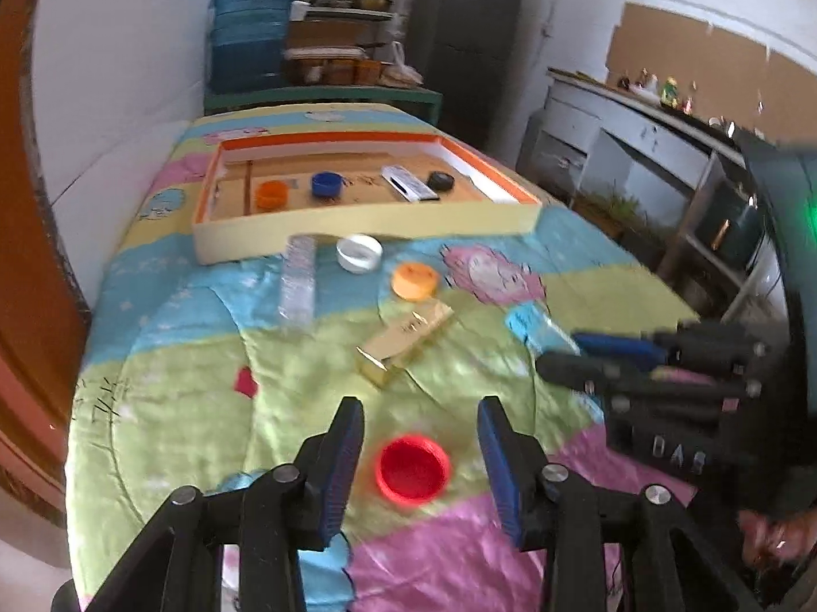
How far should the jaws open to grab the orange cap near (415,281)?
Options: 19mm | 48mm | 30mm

30mm

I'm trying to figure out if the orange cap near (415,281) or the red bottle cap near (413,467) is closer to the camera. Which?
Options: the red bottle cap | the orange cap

the red bottle cap

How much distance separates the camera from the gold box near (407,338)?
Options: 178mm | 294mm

178mm

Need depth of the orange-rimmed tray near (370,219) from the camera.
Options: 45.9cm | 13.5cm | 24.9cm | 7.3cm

24.9cm

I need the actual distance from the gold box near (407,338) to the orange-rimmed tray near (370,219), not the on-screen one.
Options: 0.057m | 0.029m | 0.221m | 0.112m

0.112m

